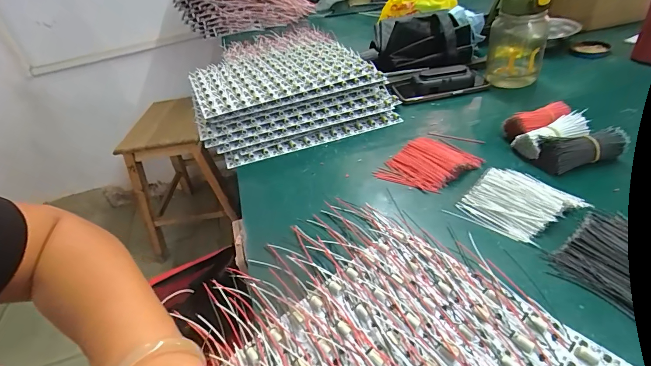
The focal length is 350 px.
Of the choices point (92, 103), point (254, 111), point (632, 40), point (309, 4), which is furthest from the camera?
point (92, 103)

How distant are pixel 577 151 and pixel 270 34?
0.88 meters

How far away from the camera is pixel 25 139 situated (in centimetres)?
143.3

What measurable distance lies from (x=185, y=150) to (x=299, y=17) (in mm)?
579

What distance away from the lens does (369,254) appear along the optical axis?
35.0cm

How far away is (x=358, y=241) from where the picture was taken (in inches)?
14.65

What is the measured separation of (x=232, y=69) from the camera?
0.67 meters

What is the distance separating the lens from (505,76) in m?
0.61

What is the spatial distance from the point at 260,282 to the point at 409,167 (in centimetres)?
24.3

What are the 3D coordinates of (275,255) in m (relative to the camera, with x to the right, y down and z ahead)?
(-0.053, 0.076, 0.365)

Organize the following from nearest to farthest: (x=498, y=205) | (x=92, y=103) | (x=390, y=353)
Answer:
(x=390, y=353)
(x=498, y=205)
(x=92, y=103)

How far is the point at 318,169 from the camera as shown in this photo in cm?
49.2

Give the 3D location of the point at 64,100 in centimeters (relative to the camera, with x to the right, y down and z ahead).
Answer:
(-105.5, -33.5, 140.4)

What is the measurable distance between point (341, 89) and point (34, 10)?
4.435ft

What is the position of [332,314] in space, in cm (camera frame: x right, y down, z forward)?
(0.6, 11.4, 30.2)

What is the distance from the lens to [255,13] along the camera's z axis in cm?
112.2

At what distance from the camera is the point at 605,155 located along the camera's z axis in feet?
1.39

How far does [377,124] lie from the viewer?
0.57m

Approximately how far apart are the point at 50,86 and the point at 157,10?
0.54 meters

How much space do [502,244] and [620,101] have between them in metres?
0.37

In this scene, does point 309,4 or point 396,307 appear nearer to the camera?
point 396,307

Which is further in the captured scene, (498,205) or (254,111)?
(254,111)

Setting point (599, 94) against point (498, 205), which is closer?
point (498, 205)
